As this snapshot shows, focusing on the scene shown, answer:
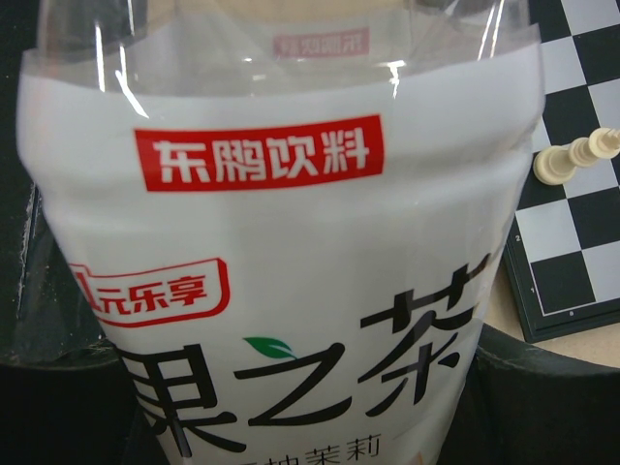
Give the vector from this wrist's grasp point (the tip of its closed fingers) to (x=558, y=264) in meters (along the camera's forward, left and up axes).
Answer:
(0.099, -0.160, 0.000)

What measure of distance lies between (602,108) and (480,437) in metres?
0.274

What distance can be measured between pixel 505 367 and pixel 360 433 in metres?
0.027

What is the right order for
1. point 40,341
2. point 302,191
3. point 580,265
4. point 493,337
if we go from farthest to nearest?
point 40,341
point 580,265
point 493,337
point 302,191

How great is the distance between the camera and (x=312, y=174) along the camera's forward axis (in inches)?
1.70

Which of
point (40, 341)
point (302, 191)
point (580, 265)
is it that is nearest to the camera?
point (302, 191)

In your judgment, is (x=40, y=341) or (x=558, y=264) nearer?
(x=558, y=264)

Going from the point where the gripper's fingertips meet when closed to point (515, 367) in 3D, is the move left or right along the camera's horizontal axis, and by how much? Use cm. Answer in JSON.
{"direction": "right", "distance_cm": 3.5}

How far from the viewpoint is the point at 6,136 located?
0.281 meters

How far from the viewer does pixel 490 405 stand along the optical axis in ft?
0.221

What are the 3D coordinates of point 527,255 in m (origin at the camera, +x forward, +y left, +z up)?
(0.250, -0.139, -0.011)

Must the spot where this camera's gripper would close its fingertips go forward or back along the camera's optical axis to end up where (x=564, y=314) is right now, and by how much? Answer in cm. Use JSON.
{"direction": "forward", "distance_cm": 9.7}

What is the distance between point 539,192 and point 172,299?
265 millimetres

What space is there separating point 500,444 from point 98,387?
2.70 inches

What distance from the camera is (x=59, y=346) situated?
0.893 ft

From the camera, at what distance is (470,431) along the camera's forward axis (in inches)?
3.00

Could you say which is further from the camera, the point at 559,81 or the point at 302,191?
the point at 559,81

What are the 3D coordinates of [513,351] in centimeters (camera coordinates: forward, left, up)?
(7.7, -4.0, -2.3)

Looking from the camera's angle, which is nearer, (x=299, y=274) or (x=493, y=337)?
(x=299, y=274)

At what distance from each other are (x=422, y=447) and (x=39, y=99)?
0.085 meters

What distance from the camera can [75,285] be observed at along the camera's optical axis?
27.6cm

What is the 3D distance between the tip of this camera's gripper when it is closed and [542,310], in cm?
18.0

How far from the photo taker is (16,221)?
10.90 inches

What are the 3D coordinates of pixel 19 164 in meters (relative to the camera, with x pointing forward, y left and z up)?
(0.280, 0.221, 0.055)

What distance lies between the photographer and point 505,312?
0.872ft

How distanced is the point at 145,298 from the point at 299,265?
0.068 ft

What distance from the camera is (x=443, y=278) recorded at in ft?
0.181
